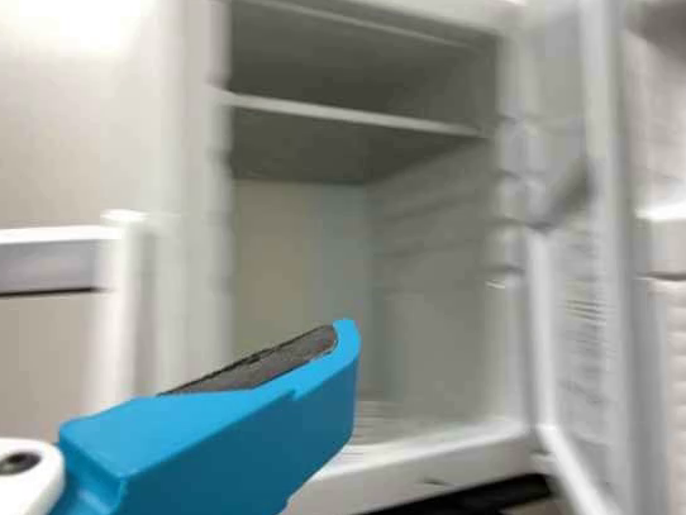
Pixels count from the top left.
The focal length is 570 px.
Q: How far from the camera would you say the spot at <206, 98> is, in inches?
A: The spot at <206, 98> sits about 15.0 inches away.
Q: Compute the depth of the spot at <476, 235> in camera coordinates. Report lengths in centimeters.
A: About 57.5 centimeters from the camera.
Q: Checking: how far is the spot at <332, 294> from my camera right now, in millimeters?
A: 711 millimeters.
